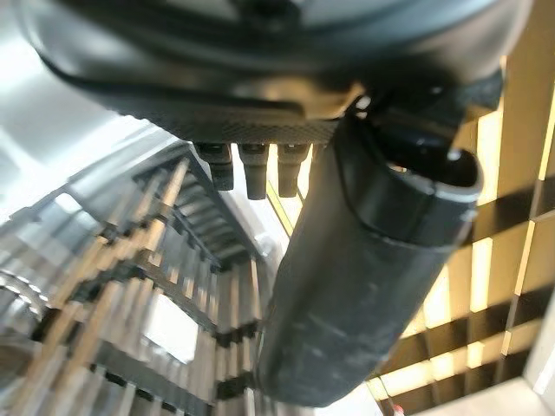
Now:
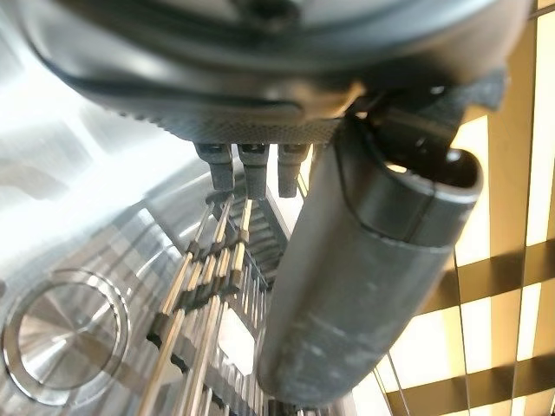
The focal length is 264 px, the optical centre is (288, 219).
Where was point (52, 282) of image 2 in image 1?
out of view
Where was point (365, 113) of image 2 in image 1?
on the gripper
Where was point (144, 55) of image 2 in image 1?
on the gripper
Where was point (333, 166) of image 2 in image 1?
on the gripper
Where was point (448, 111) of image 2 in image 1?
on the gripper
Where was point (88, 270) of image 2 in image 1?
out of view
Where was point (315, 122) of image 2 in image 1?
on the gripper
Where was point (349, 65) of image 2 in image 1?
on the gripper
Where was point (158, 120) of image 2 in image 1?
on the gripper
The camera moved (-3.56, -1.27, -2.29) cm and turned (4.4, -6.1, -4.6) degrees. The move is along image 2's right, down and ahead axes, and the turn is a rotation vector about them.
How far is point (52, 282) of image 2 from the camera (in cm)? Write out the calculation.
In image 1: out of view, so can't triangulate
Estimated depth ≈ 28.4 cm
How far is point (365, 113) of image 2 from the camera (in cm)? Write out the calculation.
In image 1: it moves with the camera, so can't triangulate
Estimated depth ≈ 5.6 cm
